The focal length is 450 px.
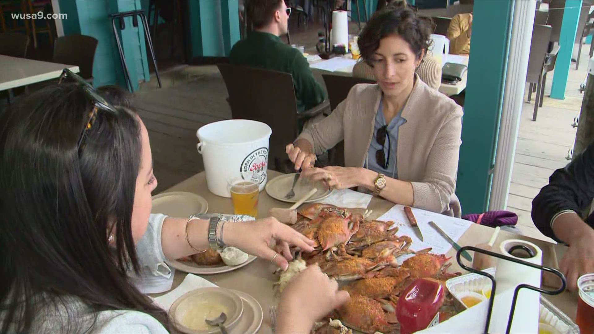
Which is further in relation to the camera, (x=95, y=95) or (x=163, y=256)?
(x=163, y=256)

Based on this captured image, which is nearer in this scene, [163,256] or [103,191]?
[103,191]

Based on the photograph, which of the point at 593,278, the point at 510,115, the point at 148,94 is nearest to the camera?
the point at 593,278

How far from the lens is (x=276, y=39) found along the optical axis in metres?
2.94

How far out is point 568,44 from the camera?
2896 millimetres

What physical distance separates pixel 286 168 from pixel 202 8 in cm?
453

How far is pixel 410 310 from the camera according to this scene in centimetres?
82

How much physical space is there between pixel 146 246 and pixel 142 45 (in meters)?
5.32

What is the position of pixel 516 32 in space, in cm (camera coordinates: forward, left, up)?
(182, -89, 54)

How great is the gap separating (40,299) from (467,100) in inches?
77.3

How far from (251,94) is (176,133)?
7.07ft

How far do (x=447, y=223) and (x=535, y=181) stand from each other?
2.26 m

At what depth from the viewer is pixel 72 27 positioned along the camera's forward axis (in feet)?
16.9

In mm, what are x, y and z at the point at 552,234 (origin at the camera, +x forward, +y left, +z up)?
(1364, -779, -205)

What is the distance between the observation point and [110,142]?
74cm

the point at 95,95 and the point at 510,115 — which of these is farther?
the point at 510,115

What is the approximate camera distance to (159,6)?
7.10 metres

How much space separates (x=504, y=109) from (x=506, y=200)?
512 millimetres

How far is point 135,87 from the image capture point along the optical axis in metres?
5.87

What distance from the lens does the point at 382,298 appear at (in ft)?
3.30

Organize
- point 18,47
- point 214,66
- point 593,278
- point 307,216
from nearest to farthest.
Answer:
point 593,278 → point 307,216 → point 18,47 → point 214,66

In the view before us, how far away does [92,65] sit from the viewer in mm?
3938

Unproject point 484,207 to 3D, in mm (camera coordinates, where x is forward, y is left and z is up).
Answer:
(2307, -965, -210)
